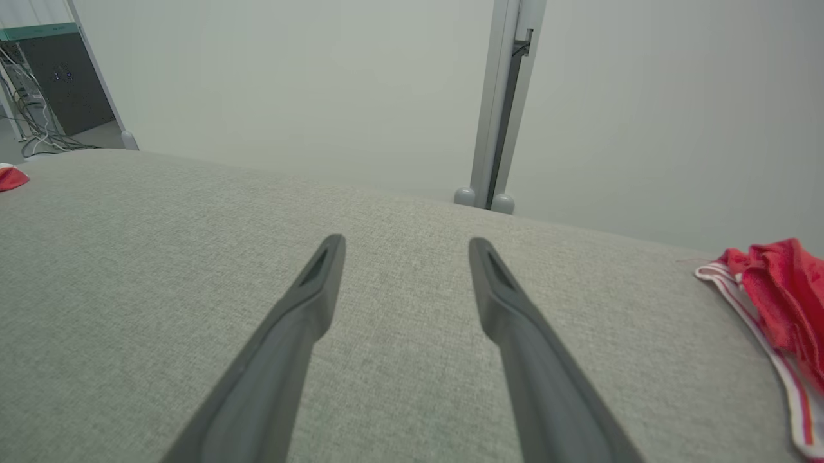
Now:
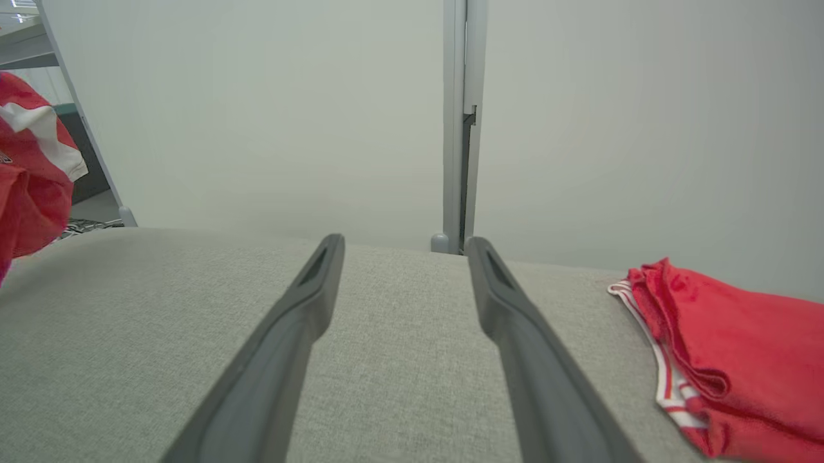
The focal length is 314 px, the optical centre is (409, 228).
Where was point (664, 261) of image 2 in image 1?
[790, 243]
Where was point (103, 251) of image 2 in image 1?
[78, 171]
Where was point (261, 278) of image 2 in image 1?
[248, 216]
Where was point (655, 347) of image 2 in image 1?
[775, 359]
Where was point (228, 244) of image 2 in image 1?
[219, 174]
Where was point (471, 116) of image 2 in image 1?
[524, 45]
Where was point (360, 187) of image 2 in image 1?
[380, 126]
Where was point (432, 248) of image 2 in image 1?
[457, 202]
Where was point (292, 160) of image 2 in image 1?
[304, 88]
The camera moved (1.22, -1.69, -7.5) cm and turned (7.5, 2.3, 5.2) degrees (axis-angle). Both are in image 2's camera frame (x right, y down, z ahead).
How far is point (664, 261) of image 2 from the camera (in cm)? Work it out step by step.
Same point in image 1: (790, 243)
Lens distortion: too large to triangulate
Depth: about 27.0 cm
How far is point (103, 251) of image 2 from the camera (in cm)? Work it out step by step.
Same point in image 1: (78, 171)
Lens distortion: too large to triangulate
Depth: about 41.8 cm
